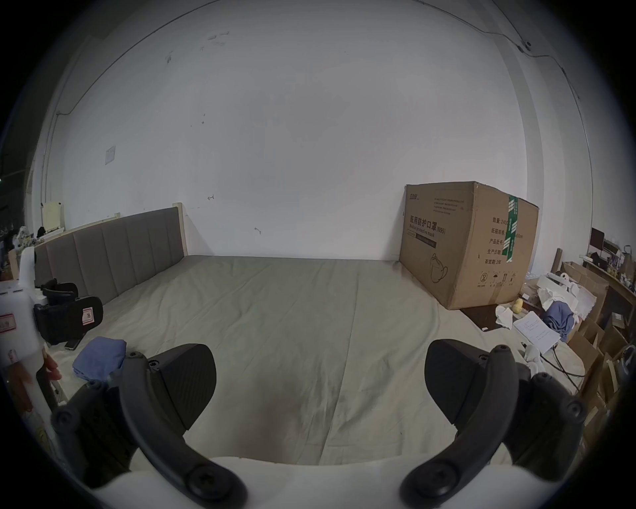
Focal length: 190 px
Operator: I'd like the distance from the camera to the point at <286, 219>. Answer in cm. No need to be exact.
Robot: 114 cm
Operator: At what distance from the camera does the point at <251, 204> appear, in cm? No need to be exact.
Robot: 111 cm
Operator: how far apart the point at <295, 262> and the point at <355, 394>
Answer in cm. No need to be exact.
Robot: 82 cm
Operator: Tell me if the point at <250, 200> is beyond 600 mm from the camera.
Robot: Yes
